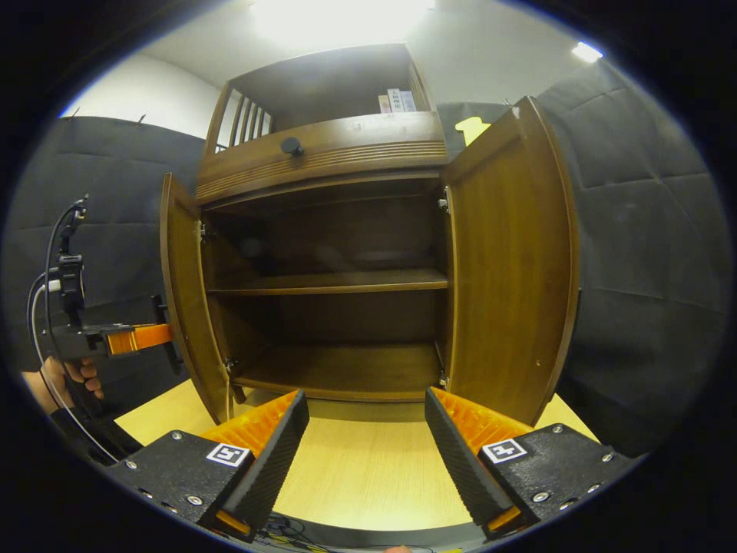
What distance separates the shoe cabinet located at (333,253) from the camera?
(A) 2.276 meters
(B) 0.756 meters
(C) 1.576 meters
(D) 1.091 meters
(B)
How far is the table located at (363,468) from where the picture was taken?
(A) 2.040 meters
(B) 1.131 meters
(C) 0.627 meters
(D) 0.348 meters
(D)
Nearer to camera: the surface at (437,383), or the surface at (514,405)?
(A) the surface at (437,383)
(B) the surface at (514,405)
(B)
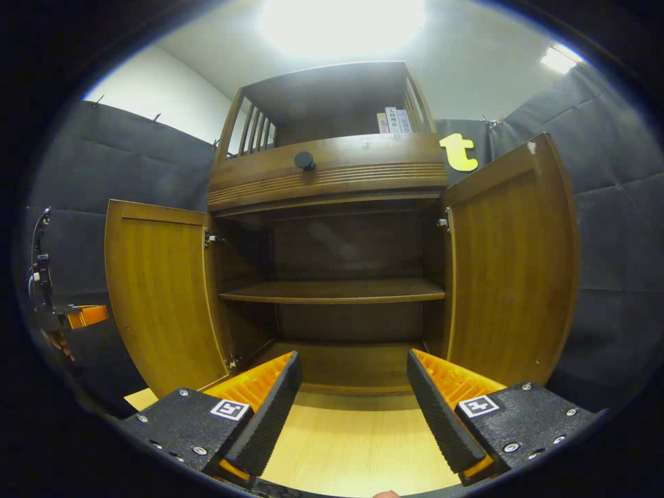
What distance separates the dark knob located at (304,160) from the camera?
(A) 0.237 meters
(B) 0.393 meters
(B)
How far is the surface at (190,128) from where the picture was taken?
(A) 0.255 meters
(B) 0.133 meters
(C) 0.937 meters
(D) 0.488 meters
(C)
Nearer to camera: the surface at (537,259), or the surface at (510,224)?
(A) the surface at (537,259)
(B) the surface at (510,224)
(A)
